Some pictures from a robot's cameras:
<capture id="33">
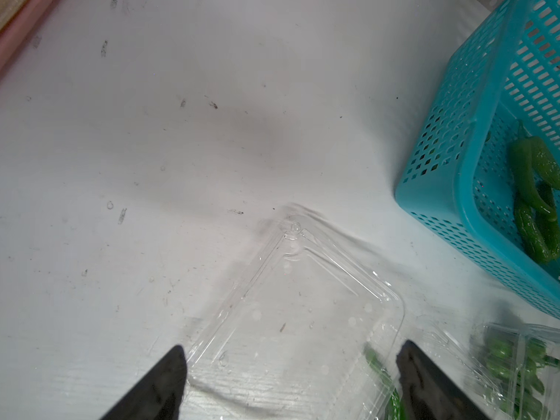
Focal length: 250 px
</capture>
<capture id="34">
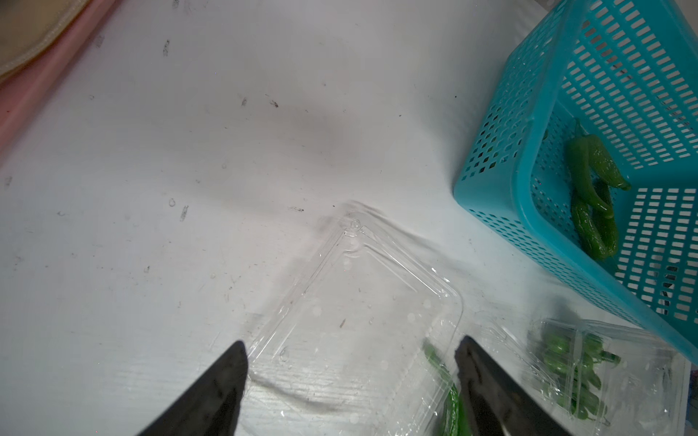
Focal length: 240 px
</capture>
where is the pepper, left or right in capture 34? Right.
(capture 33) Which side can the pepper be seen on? Right.
